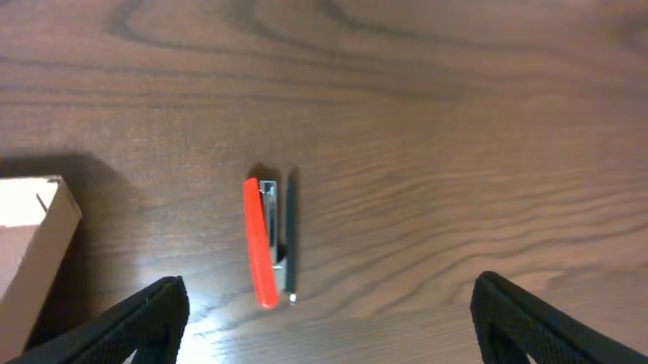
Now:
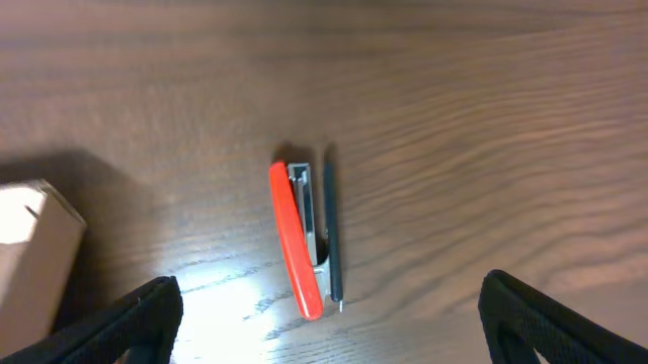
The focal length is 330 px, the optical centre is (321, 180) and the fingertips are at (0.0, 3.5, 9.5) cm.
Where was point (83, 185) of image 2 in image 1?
[85, 183]
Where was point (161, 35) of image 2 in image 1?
[170, 71]
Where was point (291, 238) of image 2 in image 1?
[257, 239]
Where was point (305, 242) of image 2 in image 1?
[267, 244]
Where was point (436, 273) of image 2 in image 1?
[372, 279]
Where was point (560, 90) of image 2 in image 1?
[469, 144]
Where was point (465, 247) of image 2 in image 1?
[395, 259]
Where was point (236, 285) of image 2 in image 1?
[205, 279]
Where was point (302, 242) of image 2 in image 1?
[265, 243]
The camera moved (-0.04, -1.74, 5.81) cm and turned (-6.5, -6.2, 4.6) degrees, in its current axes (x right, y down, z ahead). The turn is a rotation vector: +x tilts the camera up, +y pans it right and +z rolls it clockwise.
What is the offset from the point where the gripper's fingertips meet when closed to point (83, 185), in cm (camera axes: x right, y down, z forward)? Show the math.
In image 1: (85, 183)
Lens distortion: small
Without the rotation = (85, 183) rotated by (6.5, 6.2, -4.6) degrees = (134, 163)
Parallax in x = 134 - 83 = 51 px
Pixels from centre = 134 - 321 = -187 px
Depth = (focal length * move right - pixels from centre * move ahead) / parallax = (330 * (-0.04) - (-187) * 5.81) / 51 = (-13.2 - (-1086.47)) / 51 = 1073.27 / 51 = 21.0 cm
Right of the camera ~ -15.4 cm
Down from the camera ~ 0.3 cm
Offset = (right, down, depth) - fingertips = (-15.4, 0.3, 21.0) - (0.0, 3.5, 9.5) = (-15.4, -3.2, 11.5) cm
Between the fingers? no
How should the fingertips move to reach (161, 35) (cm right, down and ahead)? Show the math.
In image 1: (170, 71)
Lens distortion: small
Without the rotation = (170, 71) rotated by (6.5, 6.2, -4.6) degrees = (196, 45)
Parallax in x = 196 - 161 = 35 px
Pixels from centre = 196 - 321 = -125 px
Depth = (focal length * move right - pixels from centre * move ahead) / parallax = (330 * (-0.04) - (-125) * 5.81) / 35 = (-13.2 - (-726.25)) / 35 = 713.05 / 35 = 20.4 cm
Right of the camera ~ -10.0 cm
Down from the camera ~ -9.1 cm
Offset = (right, down, depth) - fingertips = (-10.0, -9.1, 20.4) - (0.0, 3.5, 9.5) = (-10.0, -12.6, 10.9) cm
Between the fingers? no
